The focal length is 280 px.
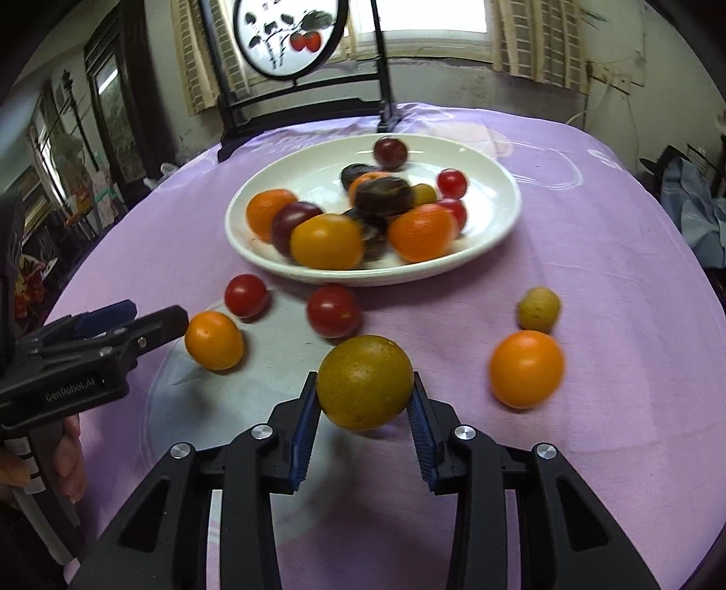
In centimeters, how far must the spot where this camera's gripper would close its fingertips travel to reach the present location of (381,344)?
3.1

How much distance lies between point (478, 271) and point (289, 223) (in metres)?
0.131

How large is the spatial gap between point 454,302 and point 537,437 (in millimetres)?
95

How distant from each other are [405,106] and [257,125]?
1.035 feet

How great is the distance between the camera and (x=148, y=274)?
0.240 metres

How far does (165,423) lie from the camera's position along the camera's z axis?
0.134 metres

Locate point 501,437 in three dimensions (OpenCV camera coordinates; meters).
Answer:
(0.065, 0.061, 0.112)

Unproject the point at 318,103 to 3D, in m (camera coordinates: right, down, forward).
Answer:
(-0.086, -0.386, 0.416)

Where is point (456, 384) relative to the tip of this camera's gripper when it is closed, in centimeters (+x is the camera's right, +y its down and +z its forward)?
(4.6, 0.2, 0.5)

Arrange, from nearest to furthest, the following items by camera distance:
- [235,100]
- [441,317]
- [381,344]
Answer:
[381,344]
[441,317]
[235,100]

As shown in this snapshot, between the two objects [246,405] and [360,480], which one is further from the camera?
[246,405]

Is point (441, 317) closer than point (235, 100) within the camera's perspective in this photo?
Yes

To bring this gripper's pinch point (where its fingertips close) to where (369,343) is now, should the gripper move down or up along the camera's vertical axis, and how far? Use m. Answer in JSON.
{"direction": "up", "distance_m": 0.023}

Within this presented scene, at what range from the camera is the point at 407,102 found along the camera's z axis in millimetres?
853

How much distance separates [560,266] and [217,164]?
0.598m

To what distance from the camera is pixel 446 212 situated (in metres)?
0.160

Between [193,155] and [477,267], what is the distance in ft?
5.447

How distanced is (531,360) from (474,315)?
59mm

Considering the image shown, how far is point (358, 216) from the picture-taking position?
7.32 inches

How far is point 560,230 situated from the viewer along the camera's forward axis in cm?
19.4

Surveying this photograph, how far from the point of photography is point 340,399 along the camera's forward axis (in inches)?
3.87

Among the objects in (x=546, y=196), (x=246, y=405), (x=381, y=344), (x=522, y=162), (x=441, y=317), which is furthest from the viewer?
(x=522, y=162)

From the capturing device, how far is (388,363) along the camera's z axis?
10.2 centimetres

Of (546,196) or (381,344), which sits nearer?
(381,344)

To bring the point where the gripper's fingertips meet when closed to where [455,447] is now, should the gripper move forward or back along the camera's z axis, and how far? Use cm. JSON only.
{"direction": "back", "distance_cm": 5.7}

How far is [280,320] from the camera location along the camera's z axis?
176mm

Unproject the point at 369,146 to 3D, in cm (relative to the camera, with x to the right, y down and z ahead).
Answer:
(0.6, -19.6, 29.7)
